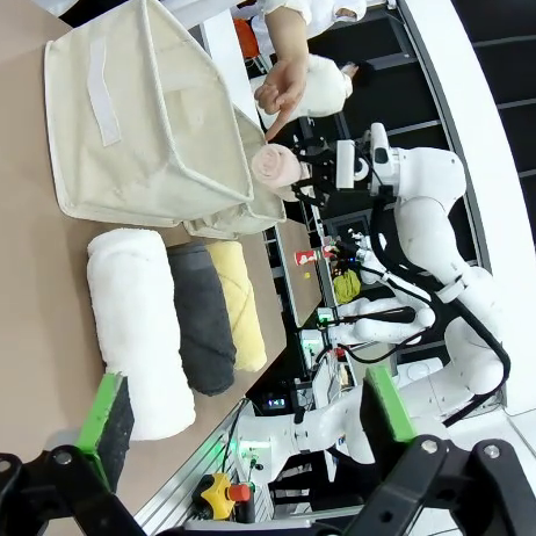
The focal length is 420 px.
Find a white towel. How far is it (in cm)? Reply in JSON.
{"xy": [129, 274], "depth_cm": 38.7}
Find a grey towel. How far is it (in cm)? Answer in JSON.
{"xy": [207, 347], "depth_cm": 53.8}
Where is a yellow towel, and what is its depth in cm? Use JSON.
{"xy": [226, 254], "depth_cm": 70.2}
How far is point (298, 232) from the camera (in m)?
2.849
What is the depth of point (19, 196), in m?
0.342
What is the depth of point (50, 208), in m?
0.382
